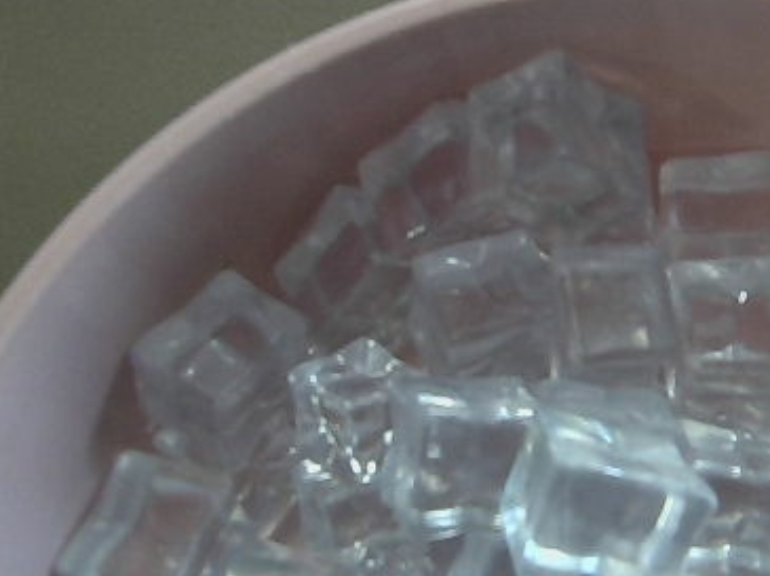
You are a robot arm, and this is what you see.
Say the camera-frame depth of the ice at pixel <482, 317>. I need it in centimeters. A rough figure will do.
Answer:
17
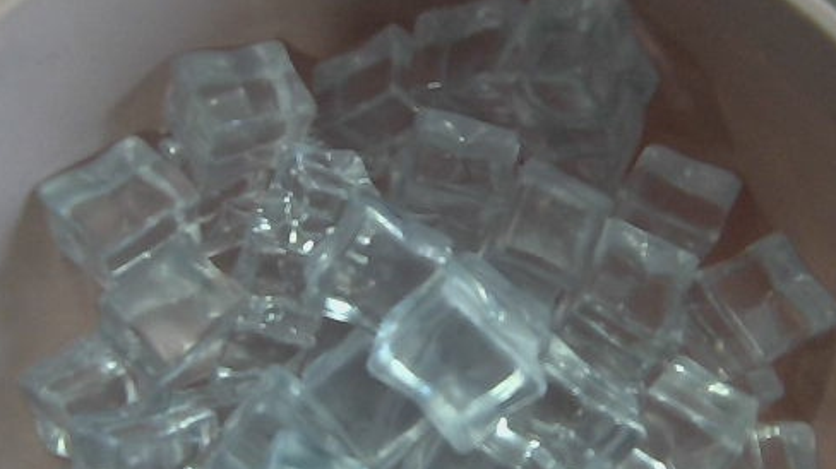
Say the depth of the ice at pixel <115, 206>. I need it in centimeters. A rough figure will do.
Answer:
16
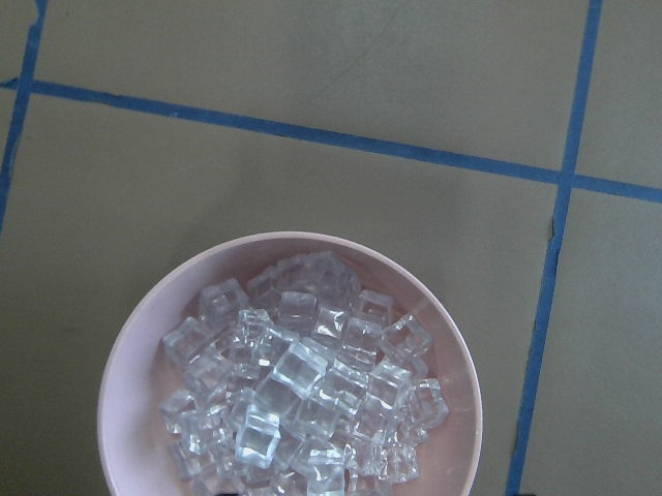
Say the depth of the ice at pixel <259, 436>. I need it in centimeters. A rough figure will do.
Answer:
26
